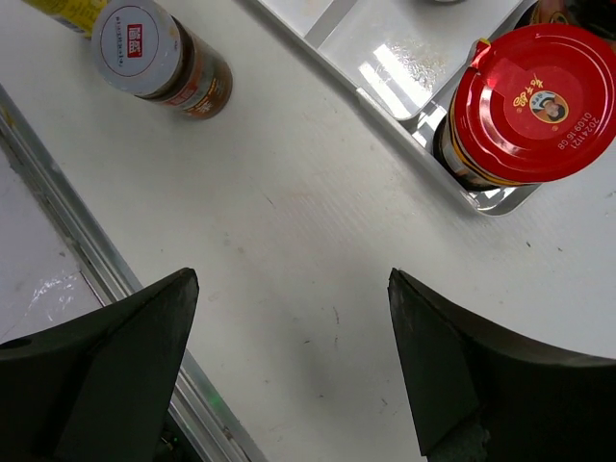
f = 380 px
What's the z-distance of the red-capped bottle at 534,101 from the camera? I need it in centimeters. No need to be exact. The depth is 16 centimeters.
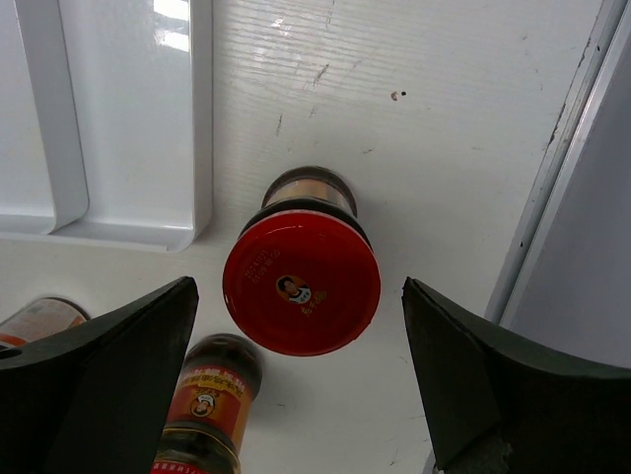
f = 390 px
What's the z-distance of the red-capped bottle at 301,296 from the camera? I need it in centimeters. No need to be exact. The depth is 16 centimeters.
